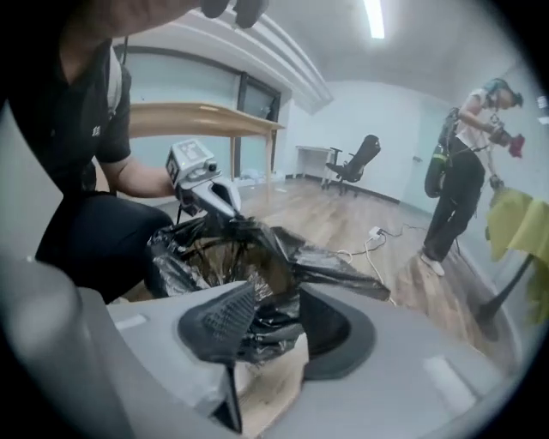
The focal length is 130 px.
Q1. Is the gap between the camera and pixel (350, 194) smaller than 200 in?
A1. Yep

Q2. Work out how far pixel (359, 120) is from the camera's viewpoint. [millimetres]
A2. I'd estimate 2122 mm.

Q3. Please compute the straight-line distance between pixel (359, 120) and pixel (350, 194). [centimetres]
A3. Best guess: 174.3 cm.

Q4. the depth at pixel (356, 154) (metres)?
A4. Approximately 1.714 m.

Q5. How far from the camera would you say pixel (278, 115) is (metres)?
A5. 2.239 m, roughly.

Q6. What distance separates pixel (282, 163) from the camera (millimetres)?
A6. Maybe 2564 mm.

